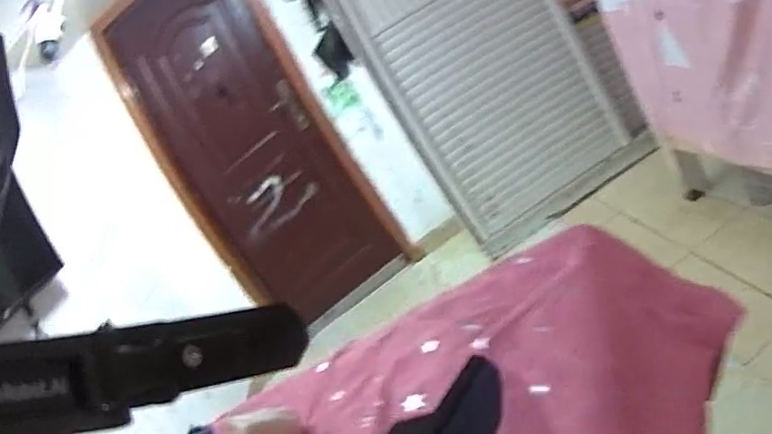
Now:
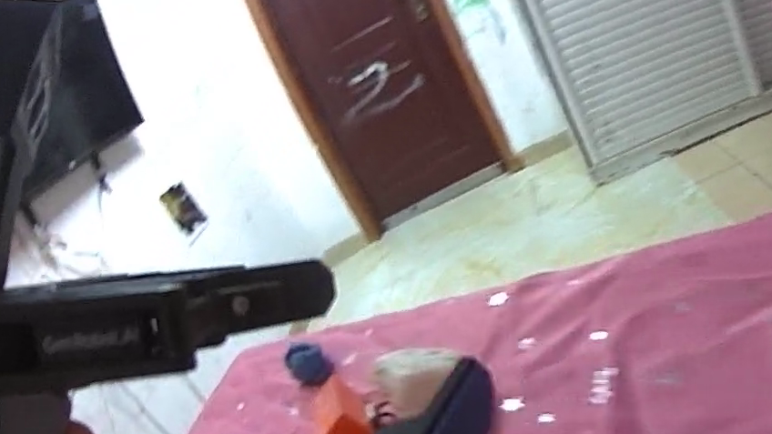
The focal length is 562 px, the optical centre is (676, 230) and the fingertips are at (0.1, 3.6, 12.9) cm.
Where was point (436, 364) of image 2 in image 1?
[267, 416]
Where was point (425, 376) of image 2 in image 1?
[260, 425]
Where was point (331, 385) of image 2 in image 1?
out of view
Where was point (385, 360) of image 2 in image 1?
[235, 420]
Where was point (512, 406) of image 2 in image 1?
out of view
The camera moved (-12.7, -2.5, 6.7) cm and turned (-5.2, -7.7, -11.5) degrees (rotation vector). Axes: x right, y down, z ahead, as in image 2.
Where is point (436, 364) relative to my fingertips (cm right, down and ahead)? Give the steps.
Same point in image 1: (267, 416)
Lens distortion: too large to triangulate
Estimated depth ≈ 26.8 cm
Right of the camera ≈ -12.5 cm
Down from the camera ≈ 7.0 cm
Offset = (right, down, depth) - fingertips = (-12.5, 7.0, 26.8) - (0.1, 3.6, 12.9) = (-12.6, 3.4, 13.9) cm
Is that point where the fingertips would close? no
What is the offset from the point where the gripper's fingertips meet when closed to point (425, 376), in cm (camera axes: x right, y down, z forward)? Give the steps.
Same point in image 1: (260, 425)
Lens distortion: too large to triangulate
Estimated depth ≈ 25.9 cm
Right of the camera ≈ -12.8 cm
Down from the camera ≈ 7.4 cm
Offset = (right, down, depth) - fingertips = (-12.8, 7.4, 25.9) - (0.1, 3.6, 12.9) = (-12.9, 3.8, 13.0) cm
Is that point where the fingertips would close? no
